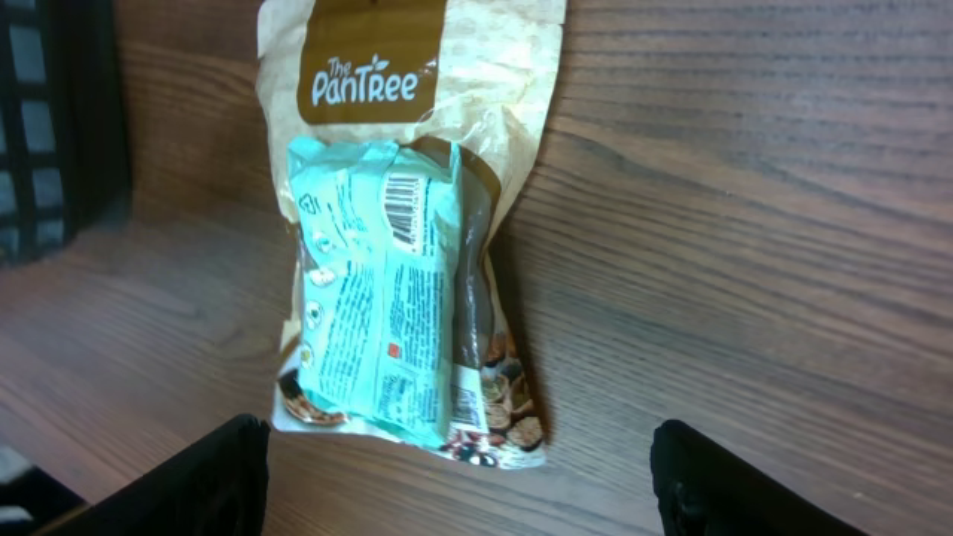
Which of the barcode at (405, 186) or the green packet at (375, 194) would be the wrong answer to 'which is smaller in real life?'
The green packet
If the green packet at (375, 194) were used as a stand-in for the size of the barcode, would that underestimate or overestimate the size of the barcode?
Overestimate
